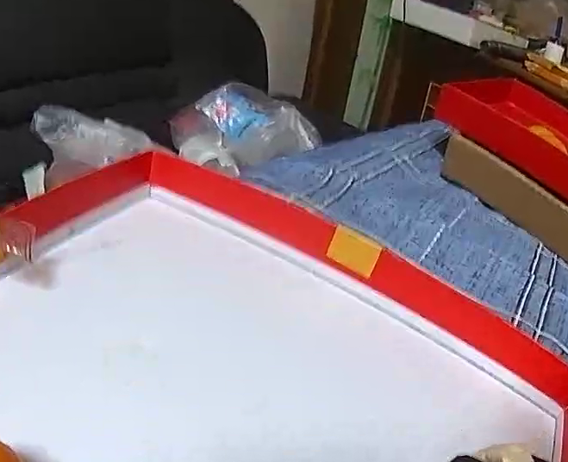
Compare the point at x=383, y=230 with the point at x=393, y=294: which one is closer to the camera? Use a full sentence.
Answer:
Of the point at x=383, y=230 and the point at x=393, y=294, the one in front from the camera's view is the point at x=393, y=294.
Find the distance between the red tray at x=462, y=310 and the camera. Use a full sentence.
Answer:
Relative to the camera, the red tray at x=462, y=310 sits at a depth of 248 mm.
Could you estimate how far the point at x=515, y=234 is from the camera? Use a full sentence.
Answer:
Seen from the camera, the point at x=515, y=234 lies at a depth of 409 mm.
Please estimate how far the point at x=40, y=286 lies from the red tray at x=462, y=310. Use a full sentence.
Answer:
Going straight from the point at x=40, y=286 to the red tray at x=462, y=310 covers 196 mm.
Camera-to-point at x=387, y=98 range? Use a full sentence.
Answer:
From the lens, the point at x=387, y=98 is about 1257 mm away.
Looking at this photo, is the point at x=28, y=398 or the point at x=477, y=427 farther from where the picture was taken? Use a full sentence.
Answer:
Given the point at x=28, y=398 and the point at x=477, y=427, the farther one from the lens is the point at x=477, y=427.
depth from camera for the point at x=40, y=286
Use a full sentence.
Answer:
Relative to the camera, the point at x=40, y=286 sits at a depth of 213 mm.
